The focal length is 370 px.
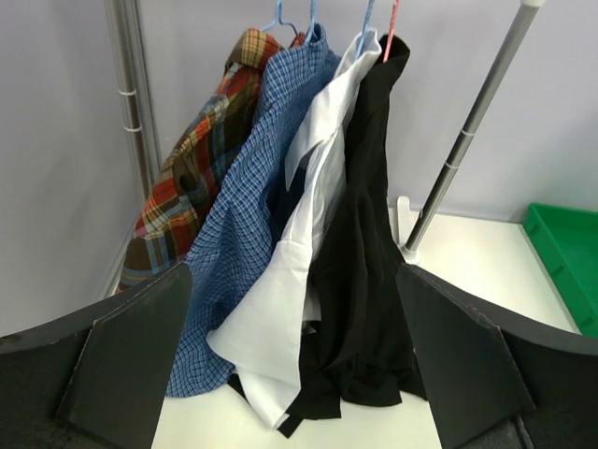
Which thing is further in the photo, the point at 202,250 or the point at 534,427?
the point at 202,250

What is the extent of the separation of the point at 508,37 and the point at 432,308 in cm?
47.0

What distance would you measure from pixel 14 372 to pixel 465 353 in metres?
0.096

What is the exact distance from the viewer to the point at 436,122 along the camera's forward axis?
748 mm

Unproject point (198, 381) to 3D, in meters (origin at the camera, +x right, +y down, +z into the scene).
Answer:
(-0.147, 0.222, 0.525)

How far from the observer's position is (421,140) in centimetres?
78.1

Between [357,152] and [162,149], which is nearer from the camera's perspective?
[357,152]

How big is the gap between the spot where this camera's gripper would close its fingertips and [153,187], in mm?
251

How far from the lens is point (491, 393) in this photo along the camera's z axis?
0.082 metres

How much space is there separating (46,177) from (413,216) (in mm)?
730

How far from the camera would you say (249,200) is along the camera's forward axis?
0.355 meters

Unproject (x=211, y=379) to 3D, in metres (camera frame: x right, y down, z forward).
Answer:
(-0.130, 0.222, 0.533)

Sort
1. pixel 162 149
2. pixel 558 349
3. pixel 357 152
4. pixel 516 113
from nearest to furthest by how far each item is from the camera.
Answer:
pixel 558 349, pixel 357 152, pixel 516 113, pixel 162 149

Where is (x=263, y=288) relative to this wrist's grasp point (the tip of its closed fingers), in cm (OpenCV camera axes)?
(-3.5, 4.3, 22.6)

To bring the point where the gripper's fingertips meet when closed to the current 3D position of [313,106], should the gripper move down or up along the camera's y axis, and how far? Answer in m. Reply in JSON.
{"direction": "up", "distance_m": 0.146}

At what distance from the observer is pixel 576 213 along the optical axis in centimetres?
89.3

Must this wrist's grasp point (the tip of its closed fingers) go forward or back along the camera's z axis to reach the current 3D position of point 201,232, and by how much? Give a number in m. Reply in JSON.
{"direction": "forward", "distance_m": 0.197}

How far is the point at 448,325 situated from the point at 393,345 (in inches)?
19.88

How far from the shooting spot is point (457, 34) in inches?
24.74

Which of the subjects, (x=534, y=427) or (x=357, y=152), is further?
(x=357, y=152)

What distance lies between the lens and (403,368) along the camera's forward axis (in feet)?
1.828

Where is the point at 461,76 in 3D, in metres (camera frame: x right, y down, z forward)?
(0.302, -0.285, 0.680)

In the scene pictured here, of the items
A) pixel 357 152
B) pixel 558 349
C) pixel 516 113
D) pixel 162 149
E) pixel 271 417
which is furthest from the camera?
pixel 162 149

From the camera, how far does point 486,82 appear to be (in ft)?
1.599

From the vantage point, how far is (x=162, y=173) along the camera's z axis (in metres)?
0.341

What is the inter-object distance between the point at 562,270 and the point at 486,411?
2.795ft

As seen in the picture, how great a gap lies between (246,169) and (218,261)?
134 mm
